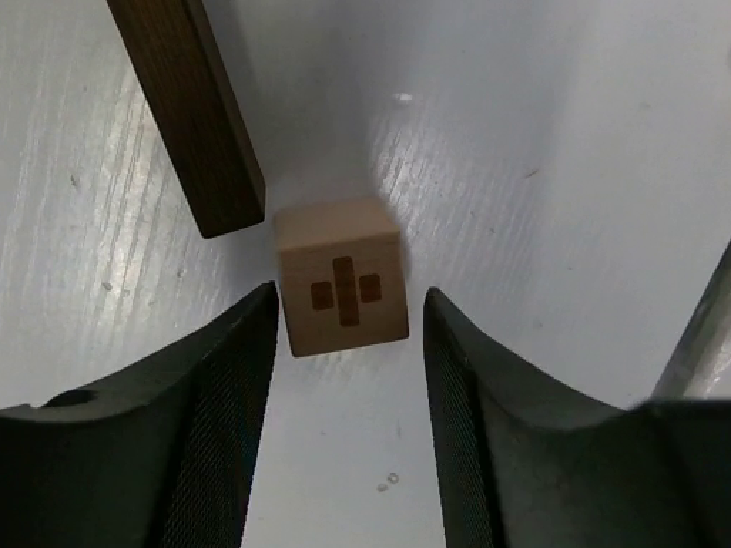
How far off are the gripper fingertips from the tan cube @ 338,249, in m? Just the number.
0.023
